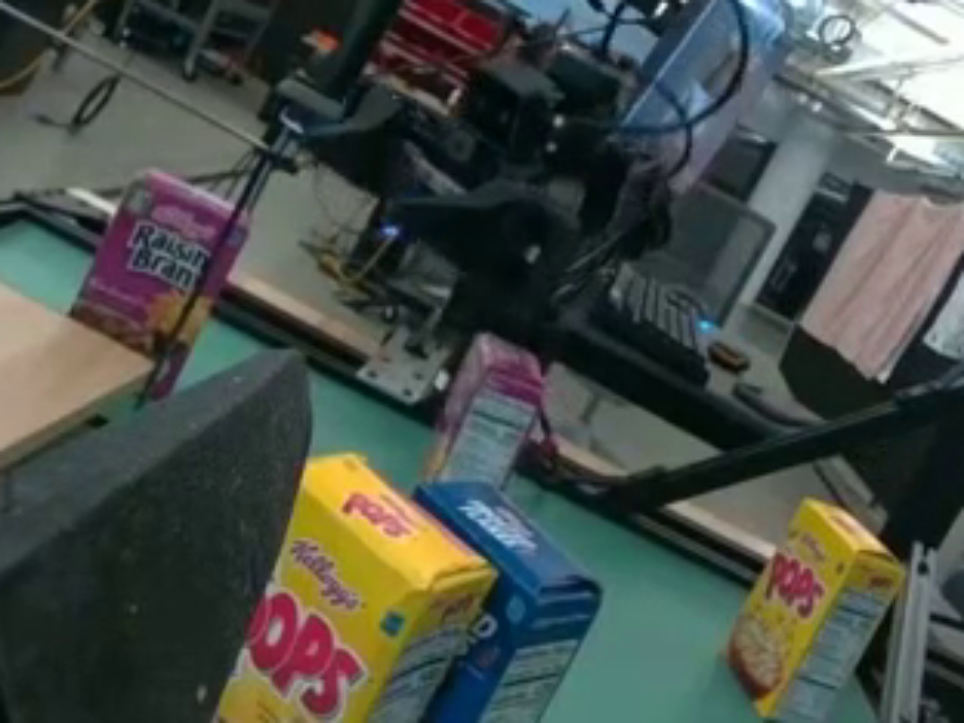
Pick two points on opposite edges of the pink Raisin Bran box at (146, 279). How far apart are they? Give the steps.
True size ≈ 6.4 cm
Edges: (97, 256), (212, 310)
Size in pixels = sqrt((212 - 97)^2 + (310 - 256)^2) = 127 px
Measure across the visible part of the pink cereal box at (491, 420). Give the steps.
True size ≈ 5.4 cm
Edges: (447, 403), (527, 435)
Size in pixels = sqrt((527 - 447)^2 + (435 - 403)^2) = 86 px
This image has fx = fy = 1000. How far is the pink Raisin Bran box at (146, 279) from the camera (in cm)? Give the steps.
Depth = focal length * true size / size in pixels = 1000 * 6.4 / 127 = 50.4 cm
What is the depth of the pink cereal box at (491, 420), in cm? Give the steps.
Depth = focal length * true size / size in pixels = 1000 * 5.4 / 86 = 62.8 cm
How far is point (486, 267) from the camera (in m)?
0.569
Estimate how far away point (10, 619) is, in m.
0.061
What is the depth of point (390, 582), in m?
0.307
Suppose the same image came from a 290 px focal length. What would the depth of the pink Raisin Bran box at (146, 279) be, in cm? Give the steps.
Depth = focal length * true size / size in pixels = 290 * 6.4 / 127 = 14.6 cm
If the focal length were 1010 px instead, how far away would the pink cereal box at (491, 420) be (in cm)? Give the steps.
Depth = focal length * true size / size in pixels = 1010 * 5.4 / 86 = 63.4 cm
